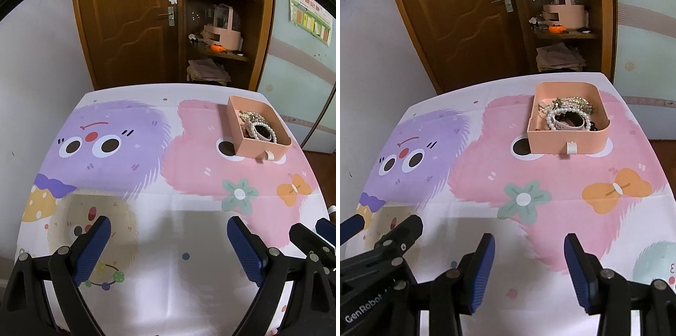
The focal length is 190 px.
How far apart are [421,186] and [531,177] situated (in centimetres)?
20.9

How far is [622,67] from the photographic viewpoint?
2.278 ft

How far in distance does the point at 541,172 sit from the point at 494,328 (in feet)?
0.76

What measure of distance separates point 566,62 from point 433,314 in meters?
1.22

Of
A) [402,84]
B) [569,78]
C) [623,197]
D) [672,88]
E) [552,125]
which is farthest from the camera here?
[402,84]

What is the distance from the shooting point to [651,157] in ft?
0.82

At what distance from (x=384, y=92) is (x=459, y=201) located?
1142mm

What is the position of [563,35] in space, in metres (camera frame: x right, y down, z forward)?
(0.230, -0.621, 0.676)

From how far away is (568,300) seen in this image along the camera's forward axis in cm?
16.3

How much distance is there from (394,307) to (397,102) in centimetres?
137.1

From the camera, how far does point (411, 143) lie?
435 millimetres

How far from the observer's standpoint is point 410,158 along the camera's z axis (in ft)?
1.29

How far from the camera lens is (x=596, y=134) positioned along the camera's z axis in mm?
248

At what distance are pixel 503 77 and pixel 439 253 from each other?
1.51 m

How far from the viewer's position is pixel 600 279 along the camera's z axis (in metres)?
0.06

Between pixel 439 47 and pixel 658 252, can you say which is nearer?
pixel 658 252

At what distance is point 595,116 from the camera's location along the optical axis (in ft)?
1.08

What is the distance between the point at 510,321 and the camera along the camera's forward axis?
0.16m

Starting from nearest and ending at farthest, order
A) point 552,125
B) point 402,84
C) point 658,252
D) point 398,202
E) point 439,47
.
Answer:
point 658,252 < point 552,125 < point 398,202 < point 402,84 < point 439,47

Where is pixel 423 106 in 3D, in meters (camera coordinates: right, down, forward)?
(-0.281, -0.206, 0.551)

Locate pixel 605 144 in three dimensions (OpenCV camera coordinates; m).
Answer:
(0.160, -0.042, 0.278)

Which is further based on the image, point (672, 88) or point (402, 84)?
point (402, 84)

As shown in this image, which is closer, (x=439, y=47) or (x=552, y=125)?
(x=552, y=125)
